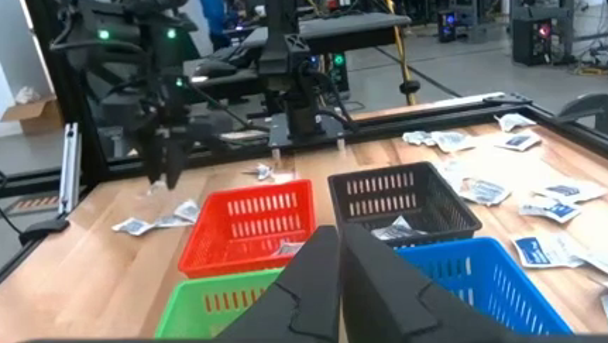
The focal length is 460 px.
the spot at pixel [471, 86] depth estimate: 311.1 centimeters
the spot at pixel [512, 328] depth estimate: 30.4 centimeters
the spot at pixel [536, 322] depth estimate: 27.7 centimeters
